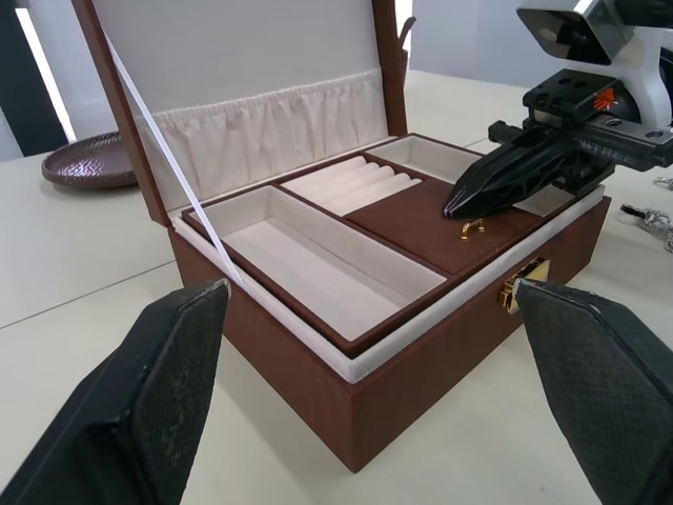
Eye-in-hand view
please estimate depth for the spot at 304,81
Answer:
31.2 centimeters
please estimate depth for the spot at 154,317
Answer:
7.4 centimeters
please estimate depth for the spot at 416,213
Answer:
23.8 centimeters
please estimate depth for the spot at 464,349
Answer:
19.4 centimeters
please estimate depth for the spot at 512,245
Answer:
20.6 centimeters
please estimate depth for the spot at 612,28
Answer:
19.1 centimeters
